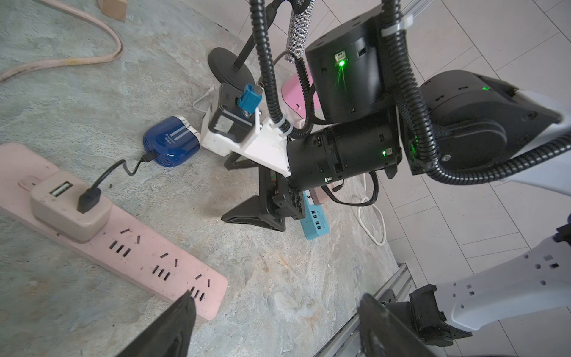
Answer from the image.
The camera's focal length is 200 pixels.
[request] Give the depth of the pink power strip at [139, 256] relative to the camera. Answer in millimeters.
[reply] Around 200 millimeters
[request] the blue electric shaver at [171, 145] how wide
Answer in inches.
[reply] Around 2.4 inches
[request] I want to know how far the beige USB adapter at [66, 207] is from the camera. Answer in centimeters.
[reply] Around 15.8 centimeters
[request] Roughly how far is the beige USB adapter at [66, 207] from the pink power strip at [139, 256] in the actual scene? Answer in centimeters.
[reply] Around 7.2 centimeters
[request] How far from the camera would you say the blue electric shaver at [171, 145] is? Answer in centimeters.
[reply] Around 26.2 centimeters
